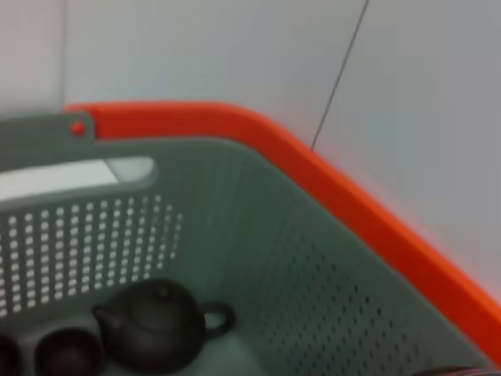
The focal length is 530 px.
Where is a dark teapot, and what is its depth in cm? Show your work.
Position in the image: (154, 331)
Endpoints: (141, 282), (188, 364)
Size in the image = sqrt((188 - 141)^2 + (364 - 282)^2) = 95 px
True size: about 7.1 cm
Distance = focal length * true size / size in the image = 530 * 7.1 / 95 = 39.6 cm
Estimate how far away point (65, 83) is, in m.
0.670
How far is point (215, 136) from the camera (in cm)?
36.9
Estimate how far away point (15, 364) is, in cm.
36.6
